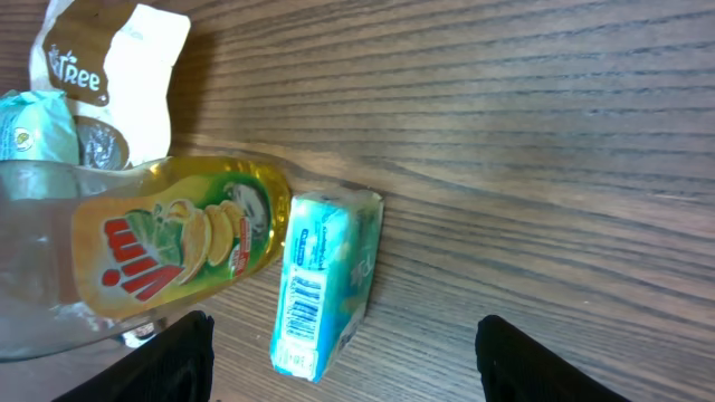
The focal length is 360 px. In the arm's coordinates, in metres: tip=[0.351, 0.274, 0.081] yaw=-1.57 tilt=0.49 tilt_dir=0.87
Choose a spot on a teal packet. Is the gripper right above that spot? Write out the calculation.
Teal packet: pixel (336, 216)
Where the gripper would land: (424, 252)
Error right in the picture ≈ -0.024 m
Error up in the picture ≈ 0.023 m
Picture right, in the arm's axes = (cos(yaw), sin(yaw)) = (cos(-1.57), sin(-1.57)) = (0.001, -1.000)
Picture up, in the arm's axes = (-sin(yaw), cos(yaw)) = (1.000, 0.001)
Move = error right * picture right + error up * picture up = -0.024 * (0.001, -1.000) + 0.023 * (1.000, 0.001) = (0.023, 0.024) m
Goal = tip + move = (0.351, 0.274) + (0.023, 0.024) = (0.374, 0.298) m
Length of the move = sqrt(0.023^2 + 0.024^2) = 0.033 m
Lined up (within 0.02 m)? 0.033 >= 0.02, so no
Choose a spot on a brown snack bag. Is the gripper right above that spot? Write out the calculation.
Brown snack bag: pixel (105, 48)
Where the gripper would land: (424, 252)
Error right in the picture ≈ -0.173 m
Error up in the picture ≈ 0.105 m
Picture right, in the arm's axes = (cos(yaw), sin(yaw)) = (cos(-1.57), sin(-1.57)) = (0.001, -1.000)
Picture up, in the arm's axes = (-sin(yaw), cos(yaw)) = (1.000, 0.001)
Move = error right * picture right + error up * picture up = -0.173 * (0.001, -1.000) + 0.105 * (1.000, 0.001) = (0.105, 0.173) m
Goal = tip + move = (0.351, 0.274) + (0.105, 0.173) = (0.456, 0.447) m
Length of the move = sqrt(0.105^2 + 0.173^2) = 0.202 m
Lined up (within 0.02 m)? 0.202 >= 0.02, so no
